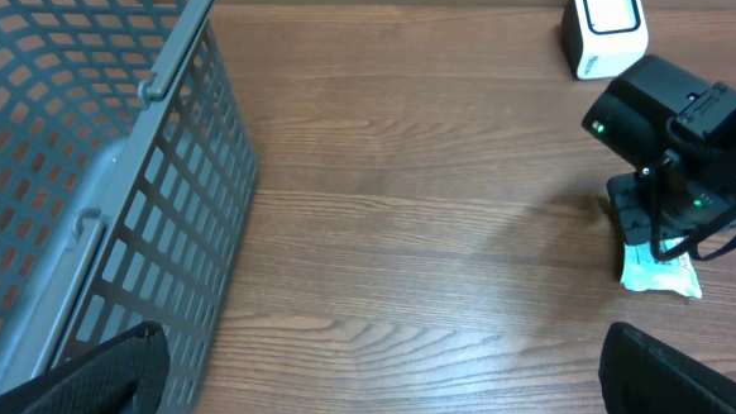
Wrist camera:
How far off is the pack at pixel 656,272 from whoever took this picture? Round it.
It's about 44 cm away.
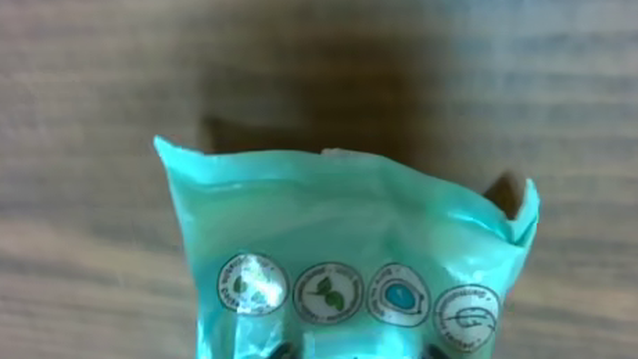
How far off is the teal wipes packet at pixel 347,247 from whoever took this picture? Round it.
It's about 9 cm away.
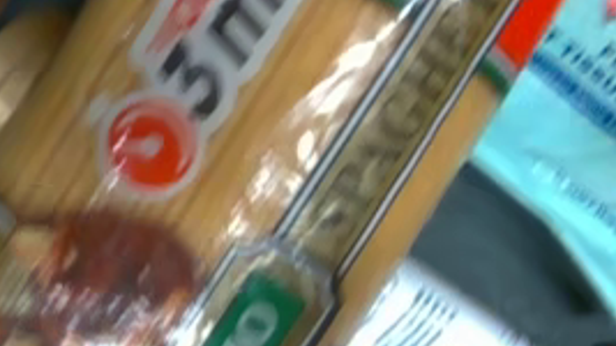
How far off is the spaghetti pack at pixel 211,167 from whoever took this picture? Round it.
It's about 14 cm away.
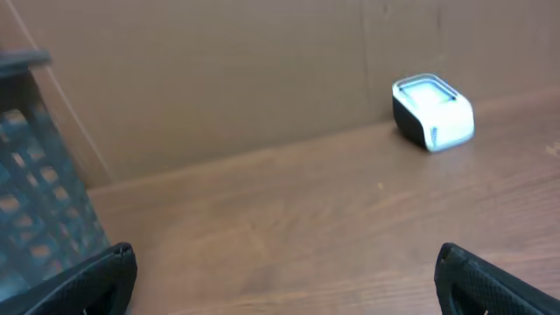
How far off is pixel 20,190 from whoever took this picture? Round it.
It's about 21 cm away.
